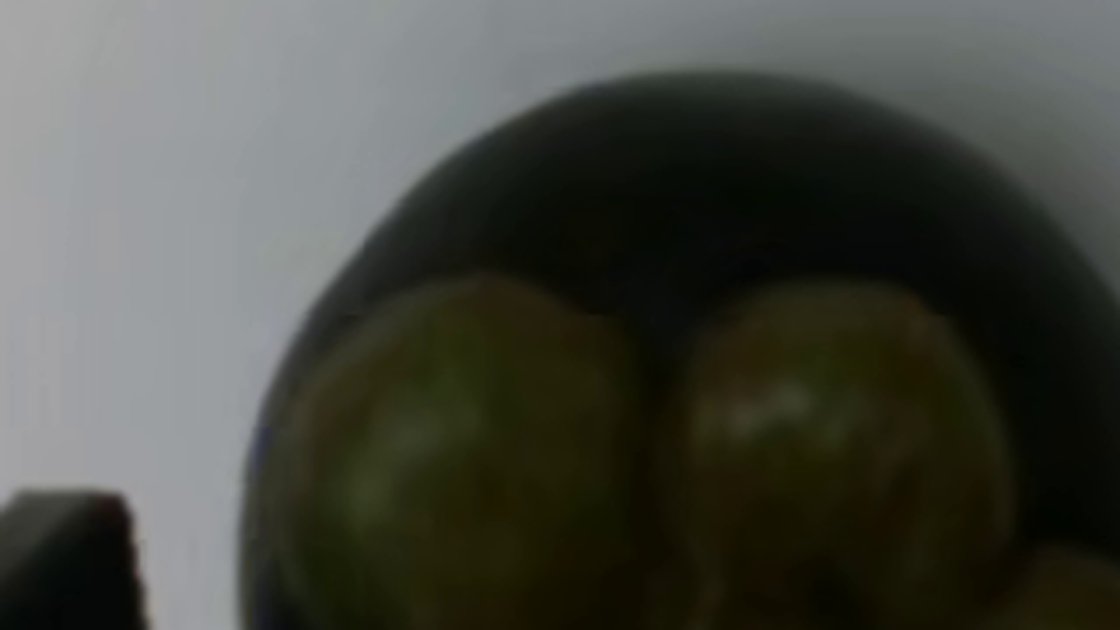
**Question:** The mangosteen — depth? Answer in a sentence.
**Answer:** Along the camera's viewing axis, the mangosteen is 11.8 cm out.

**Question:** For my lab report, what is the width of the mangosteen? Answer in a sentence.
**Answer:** The mangosteen is approximately 2.0 cm in width.

